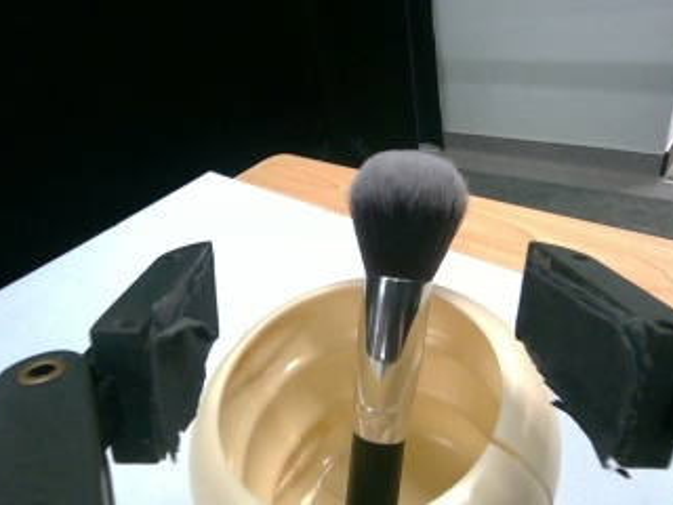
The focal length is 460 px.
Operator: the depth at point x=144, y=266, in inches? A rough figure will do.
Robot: 15 in, roughly.
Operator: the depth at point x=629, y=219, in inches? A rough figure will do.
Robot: 51 in, roughly.
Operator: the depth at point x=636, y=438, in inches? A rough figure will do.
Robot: 3 in, roughly.
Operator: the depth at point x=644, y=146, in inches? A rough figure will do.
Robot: 54 in, roughly.
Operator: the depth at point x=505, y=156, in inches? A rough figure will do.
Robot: 67 in, roughly.
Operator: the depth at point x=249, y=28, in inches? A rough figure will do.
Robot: 37 in, roughly.
